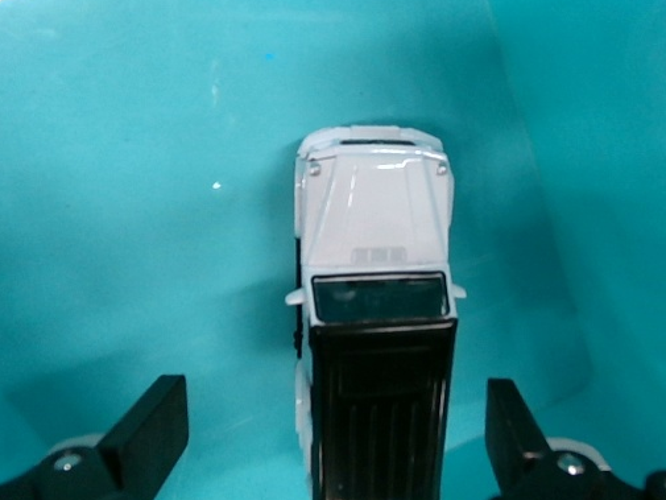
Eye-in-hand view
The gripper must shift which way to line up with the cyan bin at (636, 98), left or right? Right
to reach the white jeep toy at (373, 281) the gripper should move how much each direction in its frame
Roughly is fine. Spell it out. Right: eleven millimetres, up: thirty-six millimetres and back: three millimetres
